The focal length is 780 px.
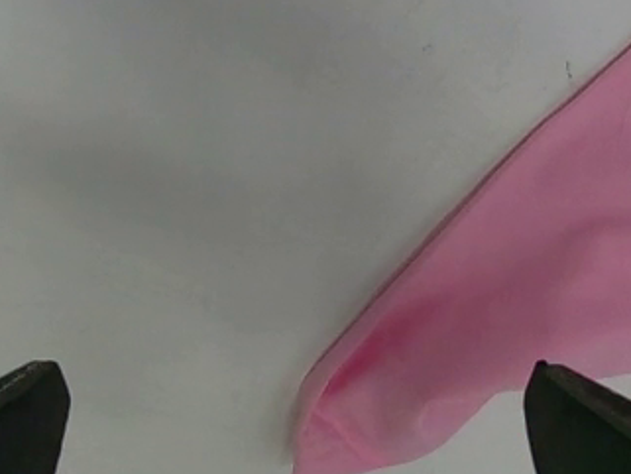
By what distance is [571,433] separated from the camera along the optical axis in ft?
0.408

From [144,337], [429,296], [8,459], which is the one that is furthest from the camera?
[429,296]

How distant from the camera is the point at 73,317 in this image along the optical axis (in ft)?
0.743

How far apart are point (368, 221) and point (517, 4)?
3.10 inches

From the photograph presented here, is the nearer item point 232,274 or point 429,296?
point 232,274

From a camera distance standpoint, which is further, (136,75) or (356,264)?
(356,264)

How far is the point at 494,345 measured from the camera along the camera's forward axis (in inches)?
10.01

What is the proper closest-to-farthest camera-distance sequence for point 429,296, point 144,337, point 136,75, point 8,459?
point 8,459 → point 136,75 → point 144,337 → point 429,296

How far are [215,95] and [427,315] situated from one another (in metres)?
0.105

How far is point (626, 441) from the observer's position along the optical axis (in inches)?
4.04

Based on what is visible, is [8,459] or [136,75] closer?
[8,459]

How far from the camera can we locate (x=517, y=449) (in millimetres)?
335

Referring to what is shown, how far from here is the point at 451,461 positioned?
12.68 inches

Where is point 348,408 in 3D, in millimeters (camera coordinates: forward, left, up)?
(264, -11, -59)

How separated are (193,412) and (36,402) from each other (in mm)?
130

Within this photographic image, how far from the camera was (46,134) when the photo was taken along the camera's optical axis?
20.0cm

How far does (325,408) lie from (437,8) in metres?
0.134

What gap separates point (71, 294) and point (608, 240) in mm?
175

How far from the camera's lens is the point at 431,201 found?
0.257 metres

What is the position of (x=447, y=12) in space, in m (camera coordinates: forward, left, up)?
(0.228, -0.038, 0.065)

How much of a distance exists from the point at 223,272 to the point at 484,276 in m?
0.089

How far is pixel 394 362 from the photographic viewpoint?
0.257 metres

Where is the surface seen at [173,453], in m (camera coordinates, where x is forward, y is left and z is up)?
(0.264, 0.049, -0.075)
